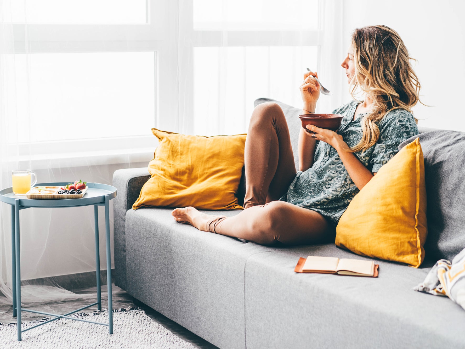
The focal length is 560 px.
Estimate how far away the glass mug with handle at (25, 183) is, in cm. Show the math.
Edge pixels: (24, 170), (24, 194)
Actual span ~ 9.7 cm
Span in the image = 194 - 170 = 24 px
Distance = focal length * actual span / span in the image = 560 * 9.7 / 24 = 226.3 cm
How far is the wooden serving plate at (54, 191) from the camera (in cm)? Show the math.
Edge pixels: (26, 192), (86, 192)
Actual span ~ 22.0 cm
Span in the image = 86 - 26 = 60 px
Distance = focal length * actual span / span in the image = 560 * 22.0 / 60 = 205.3 cm
